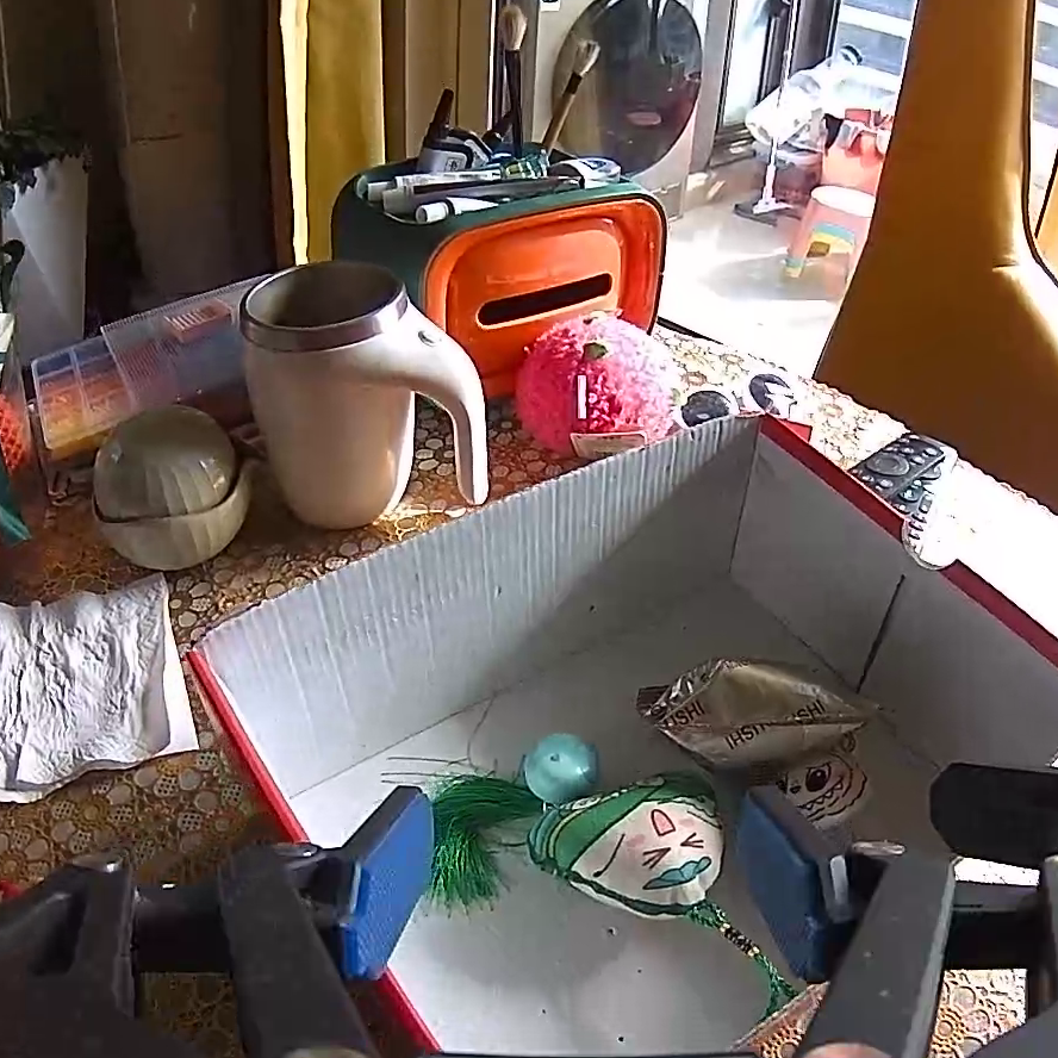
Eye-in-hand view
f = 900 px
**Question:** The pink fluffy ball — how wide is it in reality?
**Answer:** 10.1cm

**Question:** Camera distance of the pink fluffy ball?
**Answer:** 51.8cm

